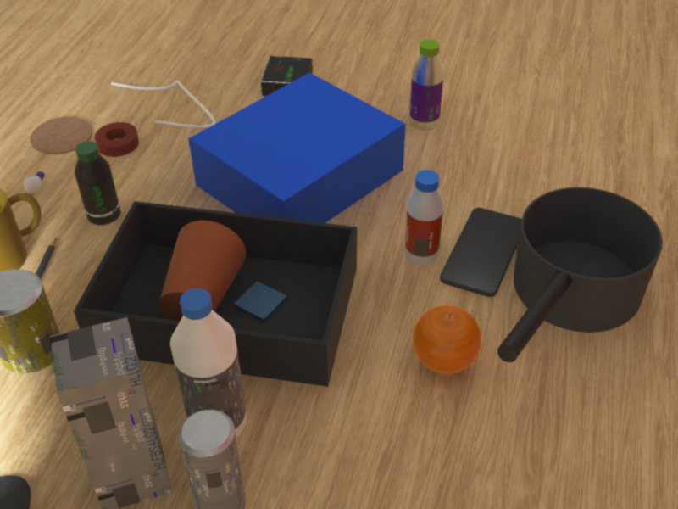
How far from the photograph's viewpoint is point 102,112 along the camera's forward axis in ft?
4.658

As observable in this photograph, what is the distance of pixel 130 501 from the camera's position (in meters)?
0.894

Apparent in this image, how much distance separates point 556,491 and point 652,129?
2.298 feet

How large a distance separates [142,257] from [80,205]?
0.515 ft

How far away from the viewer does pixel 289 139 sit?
1.214 m

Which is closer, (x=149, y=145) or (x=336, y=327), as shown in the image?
(x=336, y=327)

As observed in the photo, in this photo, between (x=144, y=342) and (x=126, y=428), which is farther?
(x=144, y=342)

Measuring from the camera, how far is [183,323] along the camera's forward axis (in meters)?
0.850

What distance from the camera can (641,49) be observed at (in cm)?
154.4

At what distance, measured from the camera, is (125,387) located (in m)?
0.774

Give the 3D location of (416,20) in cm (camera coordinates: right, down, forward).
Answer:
(14.7, -44.3, 162.8)

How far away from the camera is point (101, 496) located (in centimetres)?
87.1

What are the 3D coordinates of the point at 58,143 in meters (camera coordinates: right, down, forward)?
(-0.441, -0.174, 1.351)

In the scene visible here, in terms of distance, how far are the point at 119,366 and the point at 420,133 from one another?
741 mm

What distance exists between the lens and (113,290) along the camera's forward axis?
3.573ft

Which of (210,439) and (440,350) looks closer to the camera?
(210,439)

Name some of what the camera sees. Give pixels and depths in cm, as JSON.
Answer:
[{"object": "bottle", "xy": [96, 185], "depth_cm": 116.9}]

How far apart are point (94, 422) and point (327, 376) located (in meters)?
0.292
